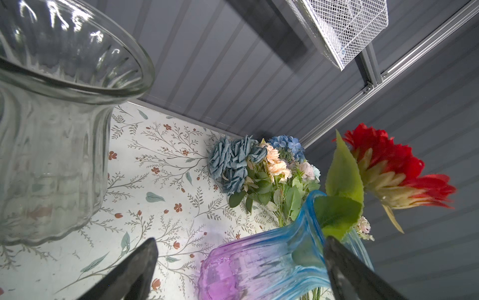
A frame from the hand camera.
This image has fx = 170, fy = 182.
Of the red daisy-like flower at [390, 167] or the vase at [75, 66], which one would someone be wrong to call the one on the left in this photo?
The red daisy-like flower.
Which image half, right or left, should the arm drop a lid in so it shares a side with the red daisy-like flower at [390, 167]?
Right.
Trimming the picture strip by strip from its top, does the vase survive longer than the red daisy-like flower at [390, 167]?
No.
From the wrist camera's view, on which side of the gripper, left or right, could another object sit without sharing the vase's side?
Right.
